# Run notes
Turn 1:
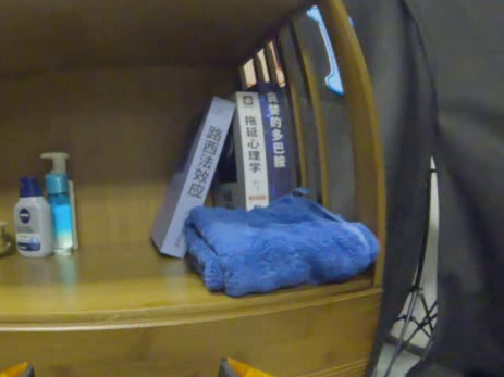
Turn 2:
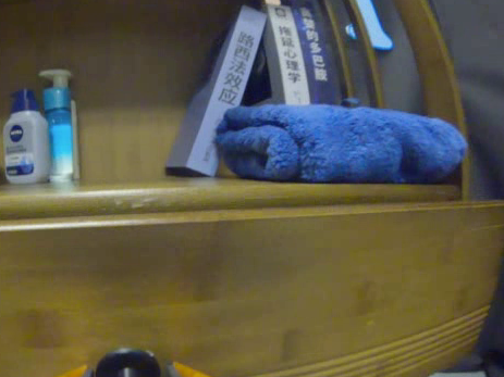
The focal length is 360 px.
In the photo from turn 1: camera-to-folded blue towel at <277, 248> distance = 29.6 centimeters
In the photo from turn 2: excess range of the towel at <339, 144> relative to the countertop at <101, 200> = 5.8 centimeters
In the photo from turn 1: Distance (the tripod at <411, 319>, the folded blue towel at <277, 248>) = 118.0 centimeters
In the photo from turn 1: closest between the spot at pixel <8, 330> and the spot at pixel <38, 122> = the spot at pixel <8, 330>
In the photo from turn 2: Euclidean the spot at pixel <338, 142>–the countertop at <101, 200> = 14.0 centimeters
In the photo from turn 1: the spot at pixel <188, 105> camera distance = 64.0 centimeters
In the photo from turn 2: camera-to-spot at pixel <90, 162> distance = 47.5 centimeters
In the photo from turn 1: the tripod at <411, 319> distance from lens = 118.2 centimeters
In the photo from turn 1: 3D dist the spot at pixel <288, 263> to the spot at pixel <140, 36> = 42.1 centimeters
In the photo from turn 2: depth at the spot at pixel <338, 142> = 21.1 centimeters
